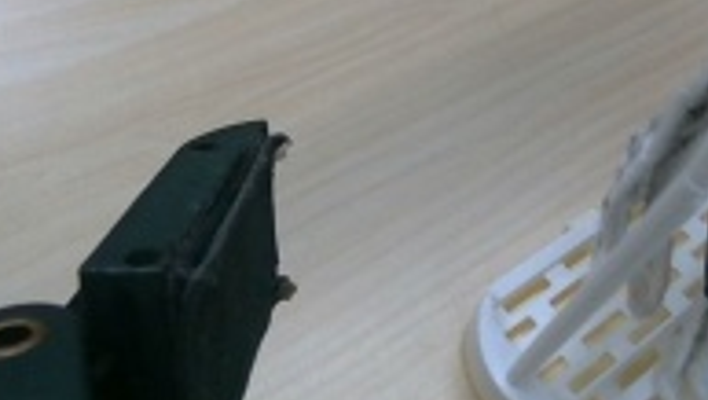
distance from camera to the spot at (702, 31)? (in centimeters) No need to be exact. 39 cm
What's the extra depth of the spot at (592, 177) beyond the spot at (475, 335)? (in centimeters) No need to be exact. 6 cm
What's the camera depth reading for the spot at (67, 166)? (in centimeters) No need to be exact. 33 cm
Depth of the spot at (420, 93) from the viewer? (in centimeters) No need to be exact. 36 cm
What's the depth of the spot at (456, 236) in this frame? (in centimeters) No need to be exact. 32 cm
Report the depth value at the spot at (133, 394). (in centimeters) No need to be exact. 7 cm
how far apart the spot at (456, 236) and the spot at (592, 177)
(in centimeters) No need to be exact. 7 cm
